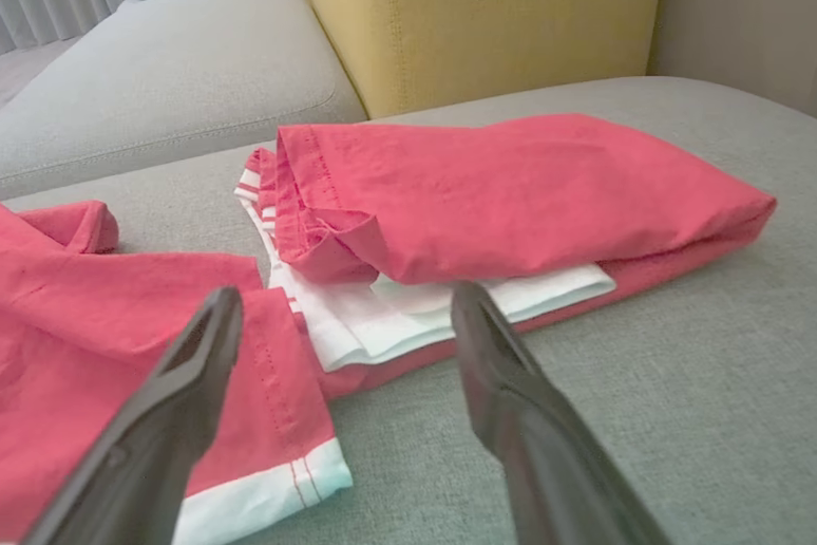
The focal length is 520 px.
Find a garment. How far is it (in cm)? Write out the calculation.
Pixel: (533, 194)
Edge pixels: (272, 233), (772, 212)
Span in pixels = sqrt((772 - 272)^2 + (233 - 212)^2) = 500 px
Real span: about 22.3 cm
Distance from the camera = focal length * real span / span in pixels = 520 * 22.3 / 500 = 23.2 cm
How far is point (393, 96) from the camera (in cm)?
59.2
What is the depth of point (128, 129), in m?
0.625
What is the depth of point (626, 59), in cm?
56.9
